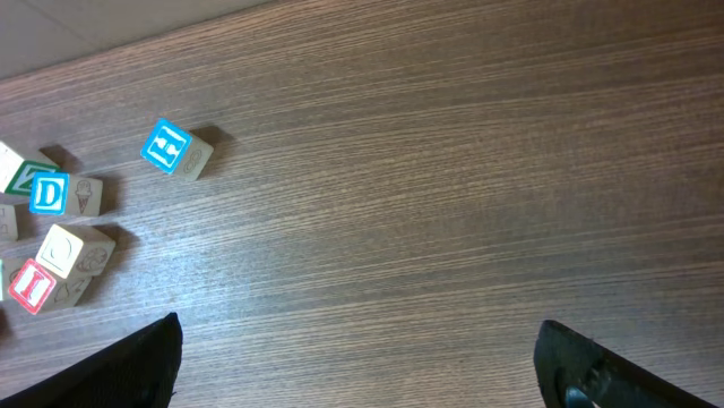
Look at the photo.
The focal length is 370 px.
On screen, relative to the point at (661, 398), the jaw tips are higher.
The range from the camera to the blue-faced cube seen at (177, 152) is 25.0cm.
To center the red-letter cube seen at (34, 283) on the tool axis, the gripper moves 22.8cm to the left and 8.6cm down.
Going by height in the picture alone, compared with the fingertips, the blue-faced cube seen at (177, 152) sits higher.
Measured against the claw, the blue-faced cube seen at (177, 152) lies left.
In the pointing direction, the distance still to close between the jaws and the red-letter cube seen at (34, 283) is 13.5cm.
